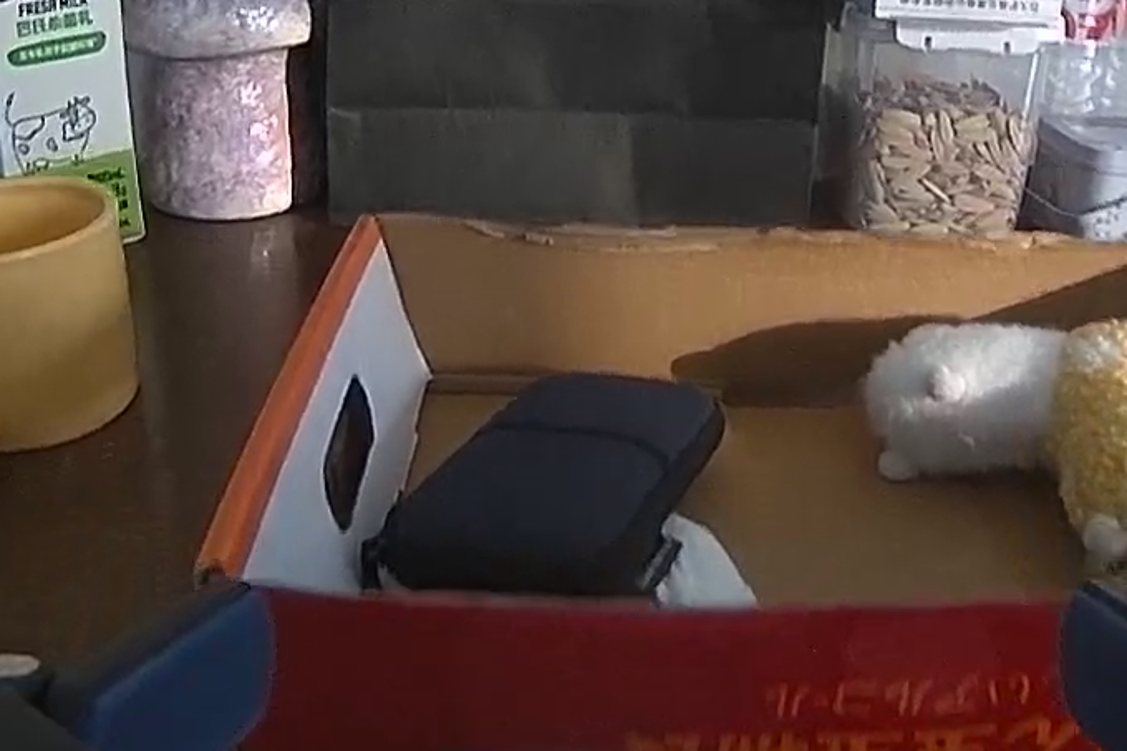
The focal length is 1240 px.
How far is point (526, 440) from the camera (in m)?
0.364
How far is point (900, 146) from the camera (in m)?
0.629
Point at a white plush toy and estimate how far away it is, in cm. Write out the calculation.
Location: (960, 392)
Endpoints: (864, 406), (1053, 391)
Size in the image = sqrt((1053 - 864)^2 + (406 - 391)^2) = 190 px
True size: about 6.4 cm
Depth = focal length * true size / size in the image = 1240 * 6.4 / 190 = 41.8 cm
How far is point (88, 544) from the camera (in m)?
0.355
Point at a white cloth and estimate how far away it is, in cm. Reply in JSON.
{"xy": [711, 574], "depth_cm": 34.6}
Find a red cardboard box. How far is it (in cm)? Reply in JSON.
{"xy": [844, 707], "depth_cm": 24.9}
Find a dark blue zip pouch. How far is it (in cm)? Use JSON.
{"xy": [546, 491], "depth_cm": 33.6}
